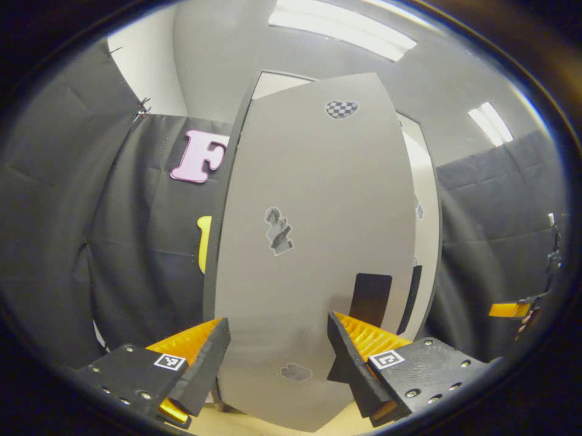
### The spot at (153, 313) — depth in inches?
22.0

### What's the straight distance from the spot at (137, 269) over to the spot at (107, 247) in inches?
7.3

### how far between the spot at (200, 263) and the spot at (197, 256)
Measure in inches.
1.6

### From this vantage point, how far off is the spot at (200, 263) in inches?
27.4

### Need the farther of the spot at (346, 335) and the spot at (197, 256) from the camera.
spot at (197, 256)

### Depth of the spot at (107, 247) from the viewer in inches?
20.7

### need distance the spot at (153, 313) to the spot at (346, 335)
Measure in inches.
33.2

